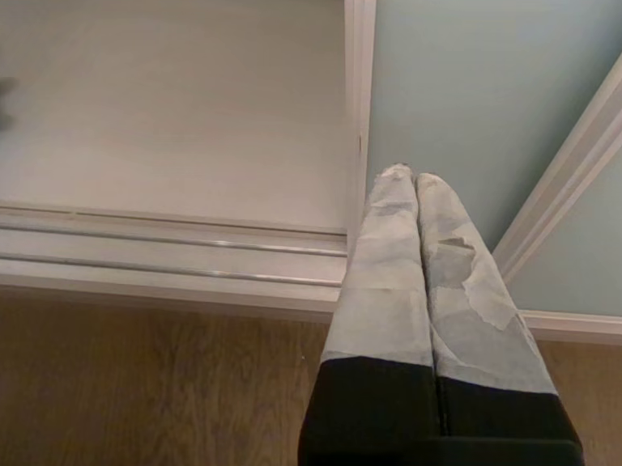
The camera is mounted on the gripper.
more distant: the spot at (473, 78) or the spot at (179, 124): spot at (179, 124)
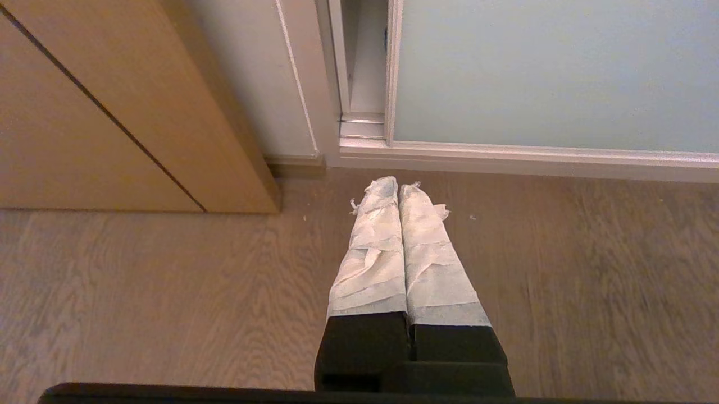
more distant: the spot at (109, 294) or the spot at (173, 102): spot at (109, 294)
